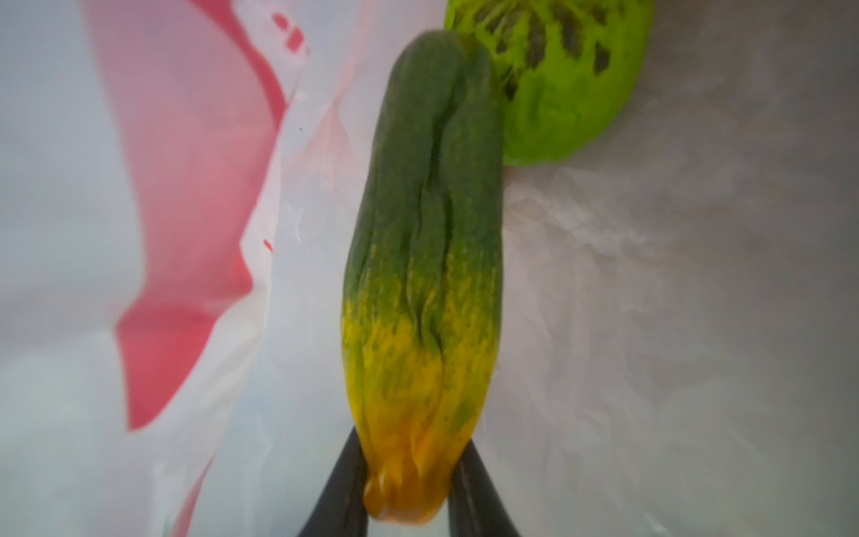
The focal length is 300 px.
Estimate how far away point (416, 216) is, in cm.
7.1
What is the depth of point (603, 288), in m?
0.133
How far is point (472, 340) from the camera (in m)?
0.068
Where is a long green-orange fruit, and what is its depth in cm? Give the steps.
Location: (422, 286)
Endpoints: (345, 271), (501, 282)
Size in pixels = sqrt((501 - 345)^2 + (282 - 271)^2) = 156 px
True size ≈ 3.8 cm
Depth = focal length * true size / size in pixels = 300 * 3.8 / 156 = 7.3 cm
